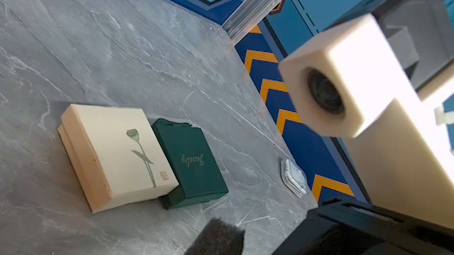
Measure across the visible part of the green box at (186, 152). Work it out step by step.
Actual size ≈ 9.8 cm
Opposite edges: (181, 122), (196, 204)
Size in pixels = √((196 − 181)² + (204 − 122)²) = 83 px
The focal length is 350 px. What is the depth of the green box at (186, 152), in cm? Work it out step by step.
Depth = focal length × actual size / size in pixels = 350 × 9.8 / 83 = 41.3 cm
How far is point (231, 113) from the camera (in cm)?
60.8
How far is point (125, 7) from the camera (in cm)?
52.1
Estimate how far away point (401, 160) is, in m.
0.126
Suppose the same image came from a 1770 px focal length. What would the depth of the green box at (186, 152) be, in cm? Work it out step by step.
Depth = focal length × actual size / size in pixels = 1770 × 9.8 / 83 = 209.0 cm
